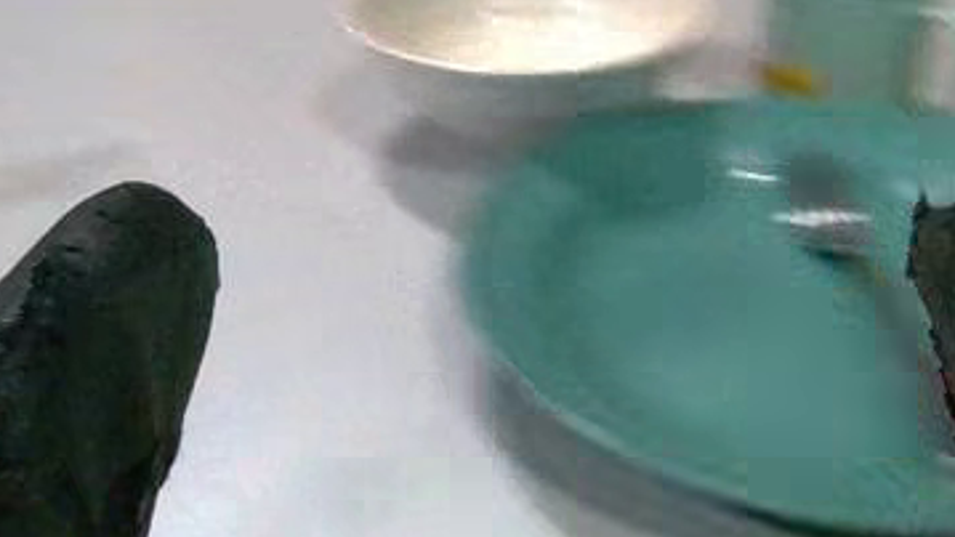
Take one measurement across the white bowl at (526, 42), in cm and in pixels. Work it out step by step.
Actual size ≈ 13.7 cm
Opposite edges: (365, 42), (695, 42)
Apparent size = 695 - 365 = 330 px
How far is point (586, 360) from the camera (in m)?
0.322
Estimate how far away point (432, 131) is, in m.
0.471
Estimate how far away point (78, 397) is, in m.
0.073
